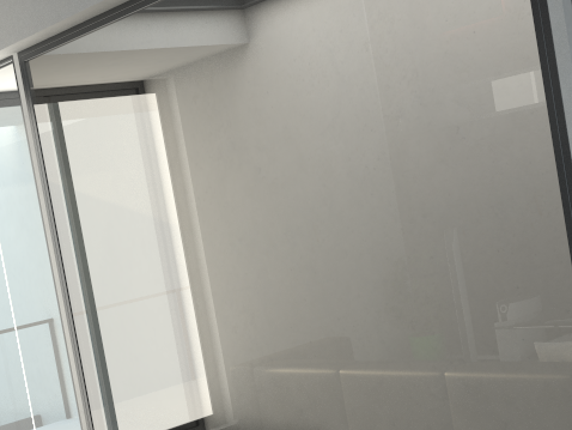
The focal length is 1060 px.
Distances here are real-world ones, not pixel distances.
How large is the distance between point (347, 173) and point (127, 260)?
161cm

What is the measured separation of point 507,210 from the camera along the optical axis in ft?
11.8

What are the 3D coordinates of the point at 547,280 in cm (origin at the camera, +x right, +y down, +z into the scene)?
(85, 22, 353)

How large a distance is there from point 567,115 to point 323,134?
107 cm

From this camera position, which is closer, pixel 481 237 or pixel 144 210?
pixel 481 237

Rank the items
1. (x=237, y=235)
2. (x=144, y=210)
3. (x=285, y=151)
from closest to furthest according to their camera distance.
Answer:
(x=285, y=151) < (x=237, y=235) < (x=144, y=210)

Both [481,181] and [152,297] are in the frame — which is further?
[152,297]

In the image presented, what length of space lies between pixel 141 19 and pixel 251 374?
170 cm

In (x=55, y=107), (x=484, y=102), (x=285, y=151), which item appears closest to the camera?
(x=484, y=102)

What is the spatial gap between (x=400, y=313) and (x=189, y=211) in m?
1.27

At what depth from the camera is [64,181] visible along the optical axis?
562cm

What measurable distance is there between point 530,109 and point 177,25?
6.03ft

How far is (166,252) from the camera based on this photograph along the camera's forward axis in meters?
5.03

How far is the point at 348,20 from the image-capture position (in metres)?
4.00

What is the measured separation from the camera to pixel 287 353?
4504 millimetres

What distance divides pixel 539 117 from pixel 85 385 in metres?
3.23

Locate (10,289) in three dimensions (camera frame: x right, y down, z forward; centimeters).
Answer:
(-166, 44, 626)

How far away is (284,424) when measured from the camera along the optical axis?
4.59 metres

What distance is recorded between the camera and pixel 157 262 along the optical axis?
5102 millimetres

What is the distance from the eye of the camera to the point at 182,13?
4693mm

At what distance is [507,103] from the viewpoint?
3.55 metres

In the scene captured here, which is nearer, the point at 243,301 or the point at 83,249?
the point at 243,301

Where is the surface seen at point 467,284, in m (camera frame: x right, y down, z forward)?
(0.63, 0.25, 3.77)
